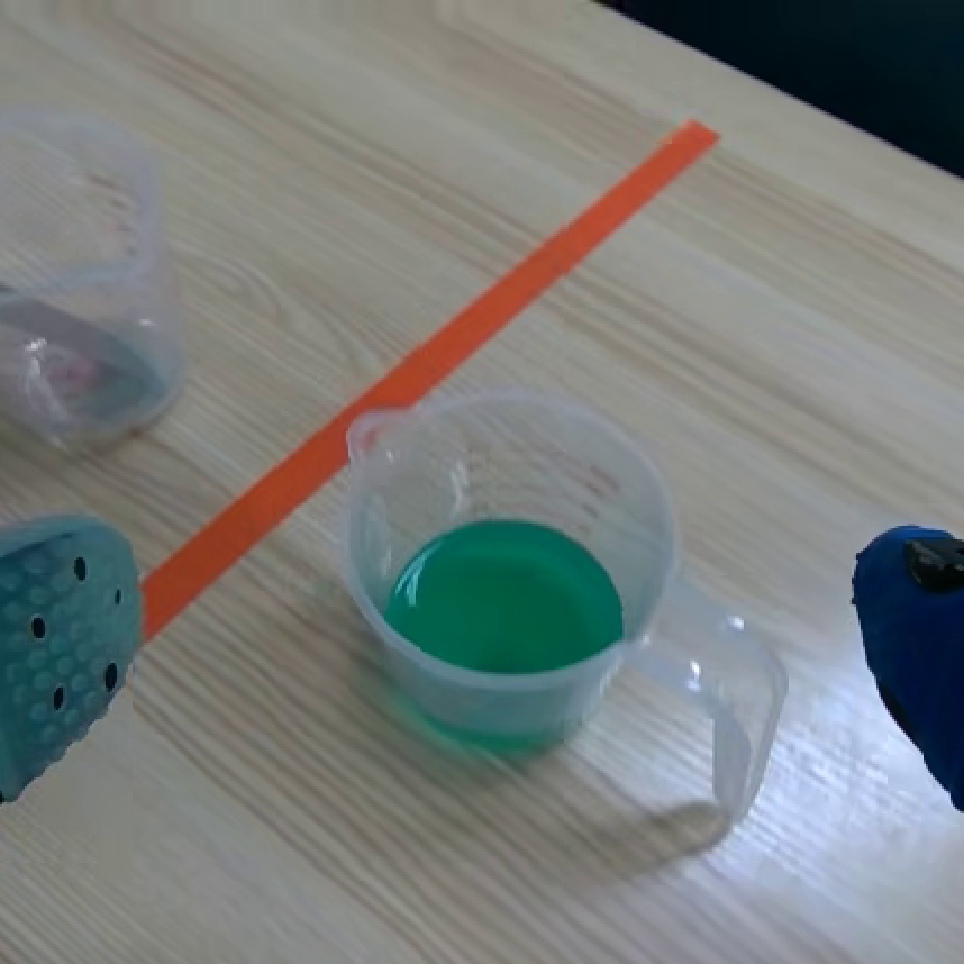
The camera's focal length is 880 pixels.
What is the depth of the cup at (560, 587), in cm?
27.6
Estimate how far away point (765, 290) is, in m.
0.426
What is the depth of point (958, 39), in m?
0.489
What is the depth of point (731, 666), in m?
0.317
